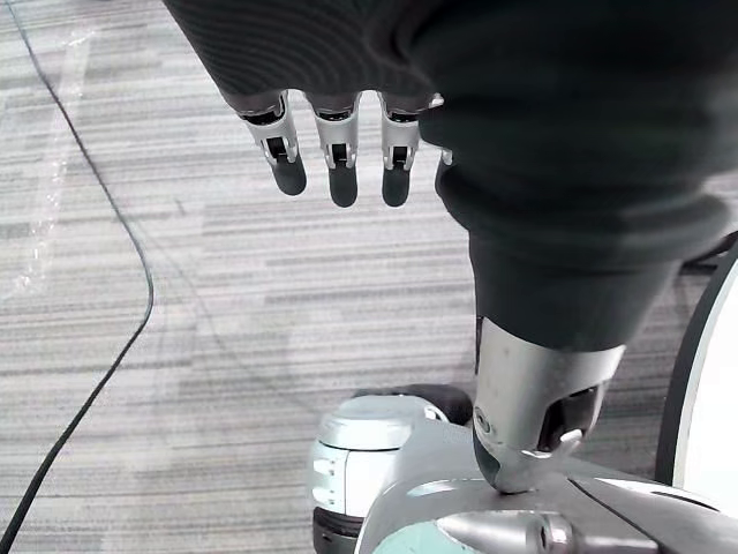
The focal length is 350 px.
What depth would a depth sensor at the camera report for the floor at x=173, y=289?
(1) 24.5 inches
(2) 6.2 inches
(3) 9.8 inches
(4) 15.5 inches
1
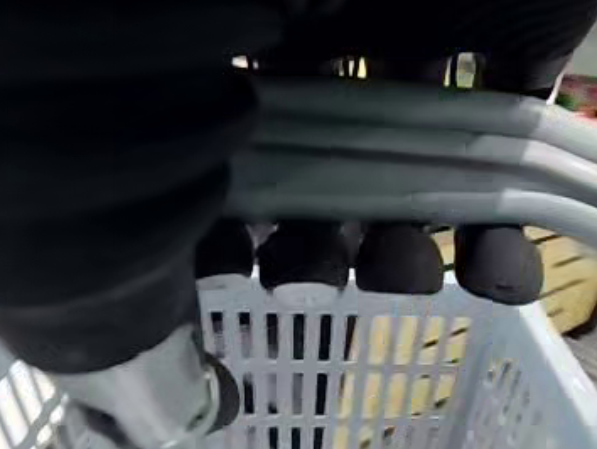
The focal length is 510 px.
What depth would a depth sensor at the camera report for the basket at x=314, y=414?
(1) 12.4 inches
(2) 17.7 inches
1
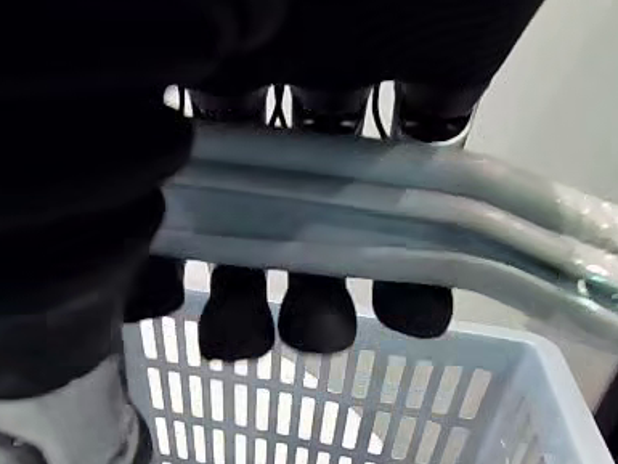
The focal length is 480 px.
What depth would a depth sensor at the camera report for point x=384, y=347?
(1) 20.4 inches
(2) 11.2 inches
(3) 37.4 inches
2
